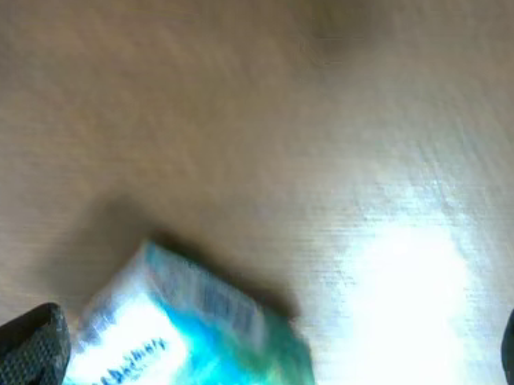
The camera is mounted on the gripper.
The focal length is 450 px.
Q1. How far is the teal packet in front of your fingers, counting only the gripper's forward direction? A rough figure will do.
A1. 1 in

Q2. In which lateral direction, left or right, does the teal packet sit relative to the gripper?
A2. left

